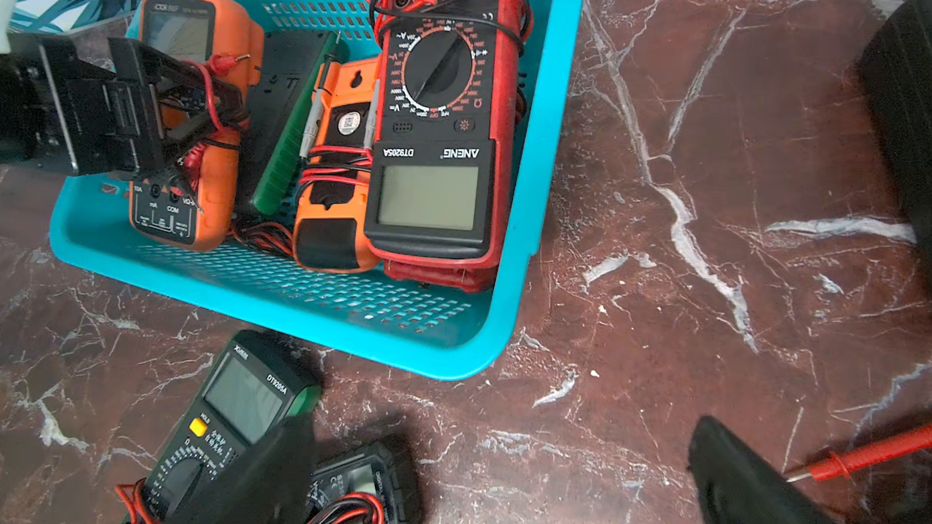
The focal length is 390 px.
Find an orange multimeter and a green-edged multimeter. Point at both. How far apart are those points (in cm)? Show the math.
Orange multimeter: pixel (329, 239), depth: about 28.6 cm
Green-edged multimeter: pixel (259, 388), depth: about 29.6 cm
Difference across the image: about 12.1 cm
Depth difference = 29.6 - 28.6 = 1.0 cm
Distance = sqrt(difference across the image^2 + depth difference^2) = sqrt(12.1^2 + 1.0^2) = 12.1 cm
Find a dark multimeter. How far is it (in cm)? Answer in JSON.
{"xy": [437, 207], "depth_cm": 22.2}
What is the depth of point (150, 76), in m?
0.21
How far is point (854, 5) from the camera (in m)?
0.28
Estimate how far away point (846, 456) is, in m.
0.21
